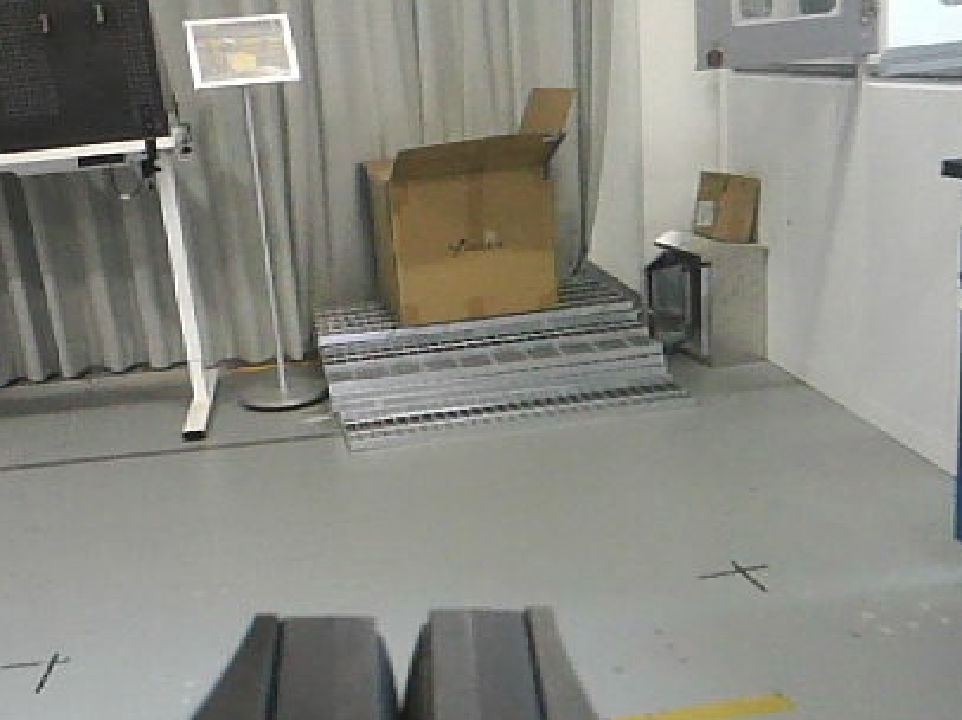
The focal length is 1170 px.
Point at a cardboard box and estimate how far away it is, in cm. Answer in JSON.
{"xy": [728, 197], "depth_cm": 357.0}
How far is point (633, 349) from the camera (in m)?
3.427
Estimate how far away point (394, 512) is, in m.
2.710
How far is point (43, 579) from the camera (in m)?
2.520
